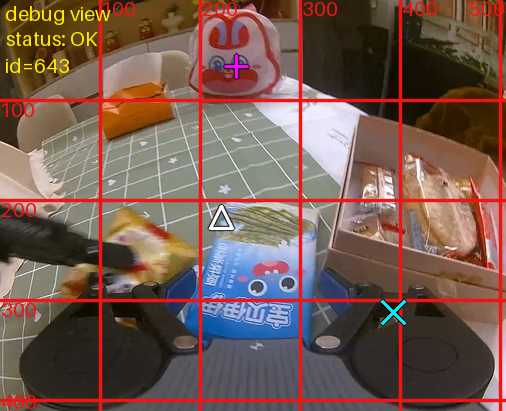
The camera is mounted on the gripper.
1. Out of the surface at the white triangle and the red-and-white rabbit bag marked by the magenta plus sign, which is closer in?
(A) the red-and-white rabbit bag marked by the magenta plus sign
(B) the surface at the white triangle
B
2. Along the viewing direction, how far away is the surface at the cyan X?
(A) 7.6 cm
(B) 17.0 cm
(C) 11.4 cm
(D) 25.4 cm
A
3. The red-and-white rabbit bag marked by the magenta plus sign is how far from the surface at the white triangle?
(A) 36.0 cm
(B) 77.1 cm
A
